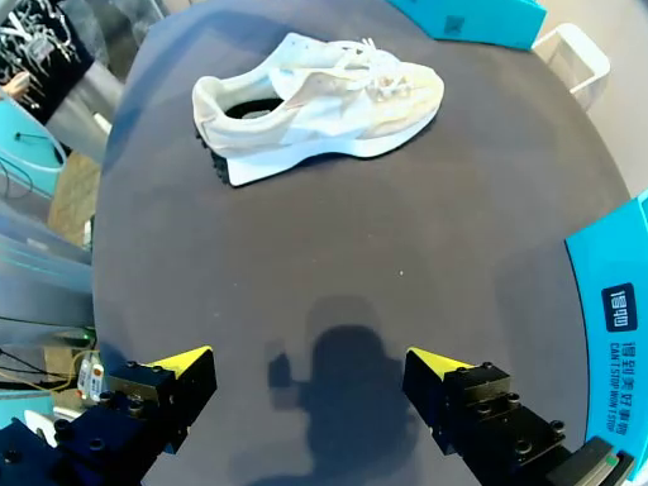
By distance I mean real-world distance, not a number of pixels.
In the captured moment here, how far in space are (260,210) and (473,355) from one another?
0.27m

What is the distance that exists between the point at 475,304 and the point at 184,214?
34.3 centimetres

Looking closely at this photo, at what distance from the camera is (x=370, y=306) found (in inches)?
9.69

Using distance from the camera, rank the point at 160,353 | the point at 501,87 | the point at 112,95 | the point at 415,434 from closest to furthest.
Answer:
the point at 415,434 → the point at 160,353 → the point at 501,87 → the point at 112,95

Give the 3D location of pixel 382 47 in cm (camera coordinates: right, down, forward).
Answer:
(10.4, -33.2, 35.5)

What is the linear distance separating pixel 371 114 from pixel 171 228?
0.857 ft

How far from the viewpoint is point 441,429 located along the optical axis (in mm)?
73

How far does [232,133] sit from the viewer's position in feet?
0.72

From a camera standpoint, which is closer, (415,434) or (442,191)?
(415,434)

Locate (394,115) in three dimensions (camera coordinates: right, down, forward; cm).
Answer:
(7.5, -13.4, 25.1)

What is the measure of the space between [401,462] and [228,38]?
2.413ft

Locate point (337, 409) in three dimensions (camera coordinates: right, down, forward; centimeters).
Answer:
(1.5, 15.9, 22.0)

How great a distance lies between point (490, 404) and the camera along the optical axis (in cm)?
6.4

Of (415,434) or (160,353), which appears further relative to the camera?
(160,353)

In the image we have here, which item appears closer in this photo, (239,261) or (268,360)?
(268,360)

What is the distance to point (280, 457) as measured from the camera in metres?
0.21

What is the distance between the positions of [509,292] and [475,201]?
0.11 metres

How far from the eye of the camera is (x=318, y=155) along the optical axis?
0.973 feet

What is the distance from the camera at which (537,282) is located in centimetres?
23.6

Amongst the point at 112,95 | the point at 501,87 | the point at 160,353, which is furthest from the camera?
the point at 112,95

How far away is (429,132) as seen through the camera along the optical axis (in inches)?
11.70

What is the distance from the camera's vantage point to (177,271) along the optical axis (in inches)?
10.63

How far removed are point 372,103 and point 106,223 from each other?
39.2 centimetres
